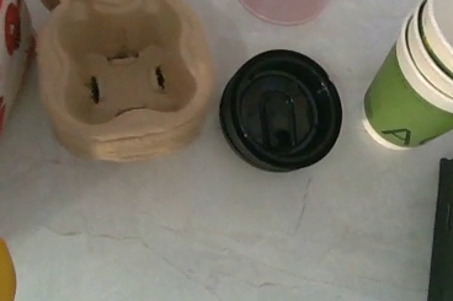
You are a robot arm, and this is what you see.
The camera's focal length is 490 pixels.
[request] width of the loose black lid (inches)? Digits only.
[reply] 3.6
